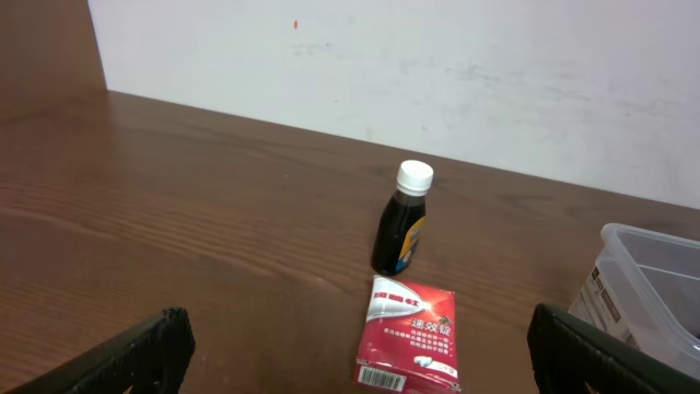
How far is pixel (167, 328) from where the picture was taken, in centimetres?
8 cm.
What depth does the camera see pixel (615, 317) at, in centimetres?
27 cm.
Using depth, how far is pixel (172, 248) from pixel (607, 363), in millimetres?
352 mm.
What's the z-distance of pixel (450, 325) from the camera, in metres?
0.26 m.
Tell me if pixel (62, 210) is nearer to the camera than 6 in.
No.
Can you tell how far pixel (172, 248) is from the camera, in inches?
13 in.
